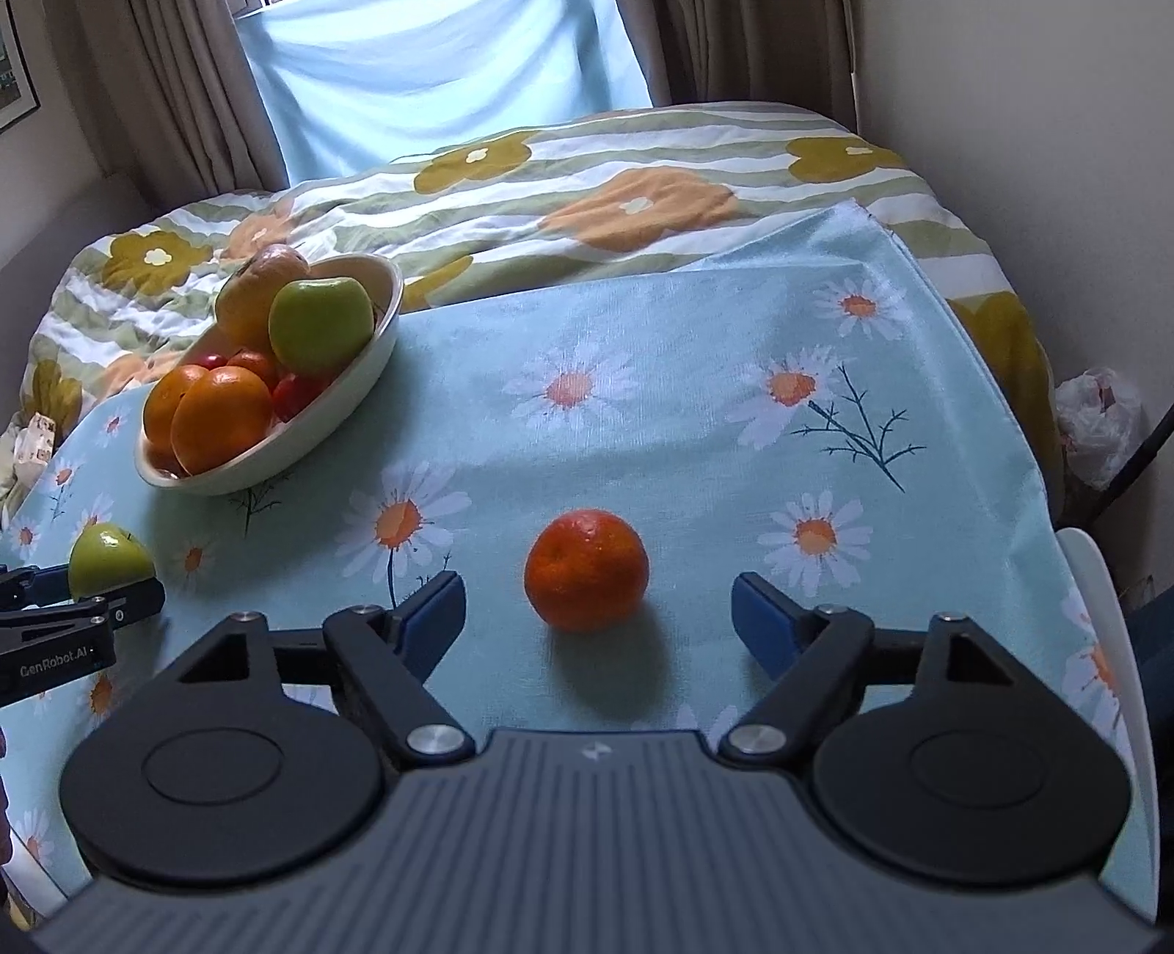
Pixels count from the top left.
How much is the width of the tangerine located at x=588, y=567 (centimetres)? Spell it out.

four centimetres

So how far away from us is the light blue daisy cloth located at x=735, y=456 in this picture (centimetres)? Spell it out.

twenty centimetres

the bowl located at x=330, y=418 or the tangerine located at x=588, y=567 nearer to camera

the tangerine

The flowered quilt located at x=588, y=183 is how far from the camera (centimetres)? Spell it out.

eighty-three centimetres

